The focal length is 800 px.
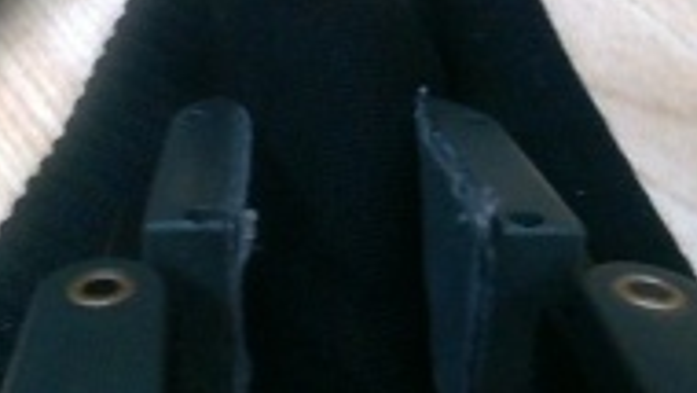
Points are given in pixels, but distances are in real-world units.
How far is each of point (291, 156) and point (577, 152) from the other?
3.3 centimetres

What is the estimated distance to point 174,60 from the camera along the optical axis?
10.2 cm

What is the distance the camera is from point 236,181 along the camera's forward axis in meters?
0.079

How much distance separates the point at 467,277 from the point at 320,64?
0.035m

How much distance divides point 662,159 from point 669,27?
0.024 m

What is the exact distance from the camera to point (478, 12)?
0.107 metres

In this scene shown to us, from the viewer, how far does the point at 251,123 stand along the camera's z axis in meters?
0.098

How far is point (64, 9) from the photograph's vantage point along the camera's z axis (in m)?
0.126

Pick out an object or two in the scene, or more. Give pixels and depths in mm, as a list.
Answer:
- black ribbed knitted sock (335, 42): 101 mm

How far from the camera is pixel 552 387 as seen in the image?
0.245ft

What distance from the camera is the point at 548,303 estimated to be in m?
0.076

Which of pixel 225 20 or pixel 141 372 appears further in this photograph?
pixel 225 20

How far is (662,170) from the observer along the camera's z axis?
0.123m

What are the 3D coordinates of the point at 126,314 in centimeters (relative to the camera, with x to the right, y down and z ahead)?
(-1.9, 1.0, 6.6)

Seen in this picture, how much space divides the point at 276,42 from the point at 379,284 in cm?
3.4

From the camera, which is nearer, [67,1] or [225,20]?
[225,20]

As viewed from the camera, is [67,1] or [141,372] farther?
[67,1]

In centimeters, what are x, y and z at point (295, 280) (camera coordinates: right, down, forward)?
(-0.6, 0.9, 9.0)
